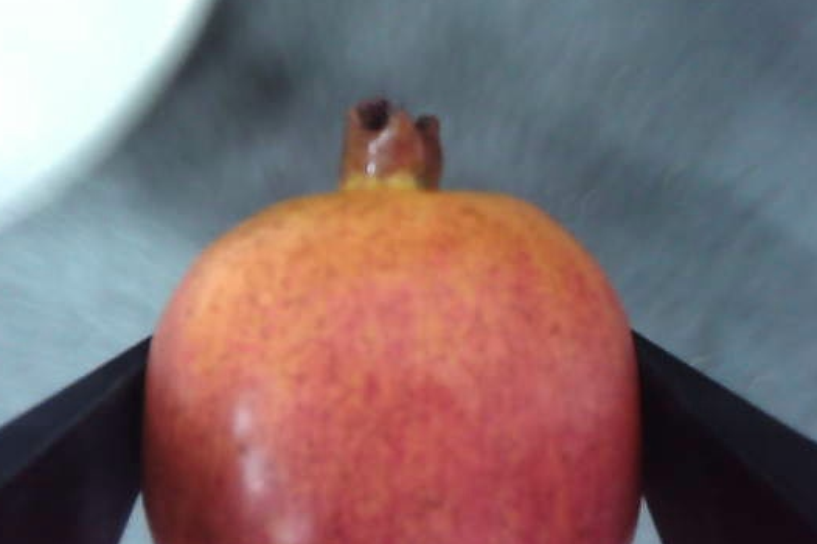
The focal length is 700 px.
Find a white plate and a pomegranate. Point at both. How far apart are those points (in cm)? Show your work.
White plate: at (20, 3), depth ~ 16.0 cm
Pomegranate: at (392, 361), depth ~ 8.0 cm
Offset in the image plane ~ 10.4 cm
Depth offset = 16.0 - 8.0 = 8.0 cm
Straight-line distance = sqrt(offset in the image plane**2 + depth offset**2) = sqrt(10.4**2 + 8.0**2) = 13.1 cm
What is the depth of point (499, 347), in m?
0.083
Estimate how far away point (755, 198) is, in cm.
16.5
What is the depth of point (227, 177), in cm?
16.8
